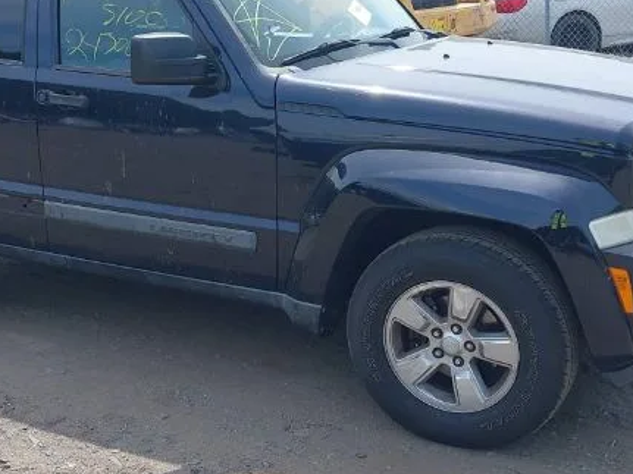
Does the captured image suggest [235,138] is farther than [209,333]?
No

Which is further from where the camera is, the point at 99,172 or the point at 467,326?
the point at 99,172

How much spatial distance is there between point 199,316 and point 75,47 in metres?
1.58

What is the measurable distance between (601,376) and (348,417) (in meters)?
1.06

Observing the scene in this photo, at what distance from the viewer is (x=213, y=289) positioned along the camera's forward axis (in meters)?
4.98

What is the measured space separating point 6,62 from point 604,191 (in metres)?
2.84

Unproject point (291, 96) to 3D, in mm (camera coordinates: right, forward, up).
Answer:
(-102, 4569, 575)

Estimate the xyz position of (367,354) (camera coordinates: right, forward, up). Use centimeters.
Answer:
(20, 451, -47)

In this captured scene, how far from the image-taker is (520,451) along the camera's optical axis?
4408 mm

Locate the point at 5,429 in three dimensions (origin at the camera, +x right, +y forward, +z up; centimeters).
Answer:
(-131, 466, -81)

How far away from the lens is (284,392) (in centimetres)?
497

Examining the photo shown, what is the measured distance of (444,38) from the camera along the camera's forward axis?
5.58 m

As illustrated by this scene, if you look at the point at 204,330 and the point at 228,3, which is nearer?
the point at 228,3

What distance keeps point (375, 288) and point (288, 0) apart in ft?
4.90

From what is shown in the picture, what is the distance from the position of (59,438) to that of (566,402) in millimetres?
2104

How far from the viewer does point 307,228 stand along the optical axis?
15.1 ft

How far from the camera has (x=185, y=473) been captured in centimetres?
427

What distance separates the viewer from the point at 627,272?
4.07 m

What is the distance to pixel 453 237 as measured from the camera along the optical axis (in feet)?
14.1

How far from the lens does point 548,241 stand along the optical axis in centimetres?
411

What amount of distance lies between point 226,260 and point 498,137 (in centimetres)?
132
